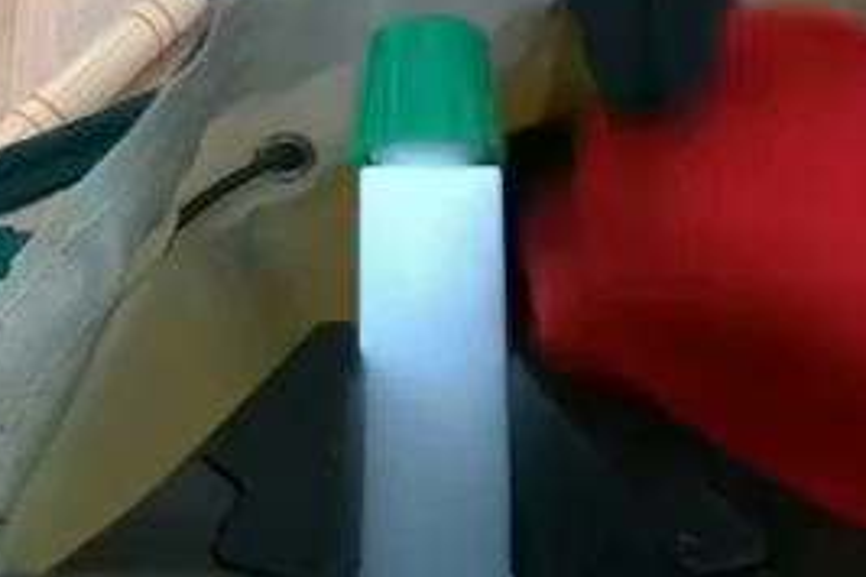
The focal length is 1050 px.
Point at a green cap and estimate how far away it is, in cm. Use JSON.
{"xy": [429, 108], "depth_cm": 10.4}
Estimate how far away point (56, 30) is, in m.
0.341
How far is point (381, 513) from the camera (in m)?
0.091
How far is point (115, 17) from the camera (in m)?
0.344
